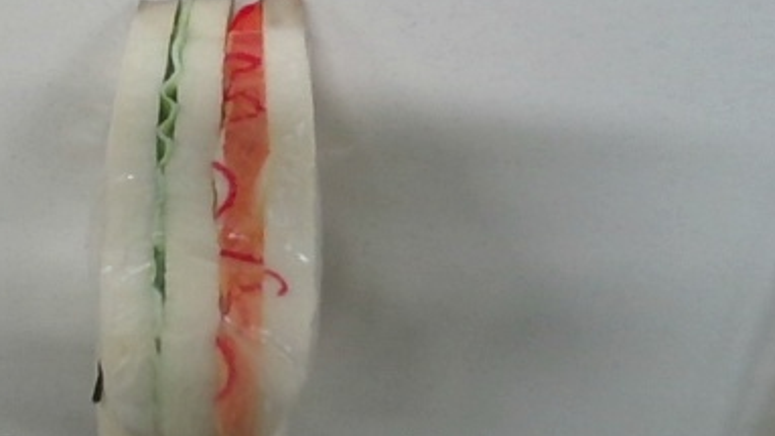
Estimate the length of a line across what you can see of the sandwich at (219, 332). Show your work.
Actual size ≈ 4.7 cm
Edge pixels: (97, 330), (316, 335)
Size in the image = sqrt((316 - 97)^2 + (335 - 330)^2) = 219 px
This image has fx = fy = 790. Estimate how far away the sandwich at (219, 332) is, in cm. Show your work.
Depth = focal length * actual size / size in the image = 790 * 4.7 / 219 = 17.0 cm
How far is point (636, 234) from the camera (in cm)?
24.8
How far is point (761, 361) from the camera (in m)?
0.263
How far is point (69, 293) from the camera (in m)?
0.248
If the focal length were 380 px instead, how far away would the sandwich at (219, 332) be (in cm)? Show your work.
Depth = focal length * actual size / size in the image = 380 * 4.7 / 219 = 8.2 cm
